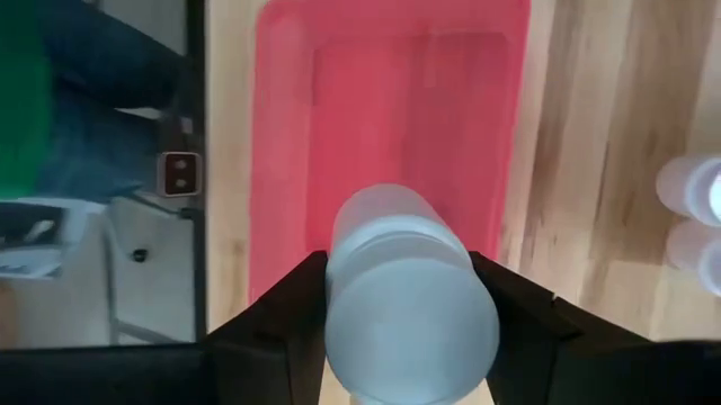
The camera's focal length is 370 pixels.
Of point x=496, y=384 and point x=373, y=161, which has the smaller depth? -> Point x=496, y=384.
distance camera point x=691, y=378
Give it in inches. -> About 1.5 inches.
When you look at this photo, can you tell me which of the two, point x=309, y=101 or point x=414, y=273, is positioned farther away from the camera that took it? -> Point x=309, y=101.
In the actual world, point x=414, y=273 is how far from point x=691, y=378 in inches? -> About 1.6 inches.
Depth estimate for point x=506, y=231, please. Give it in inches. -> About 11.0 inches.
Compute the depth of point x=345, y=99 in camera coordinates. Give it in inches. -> About 12.5 inches.
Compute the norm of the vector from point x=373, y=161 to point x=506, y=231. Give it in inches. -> About 4.8 inches.
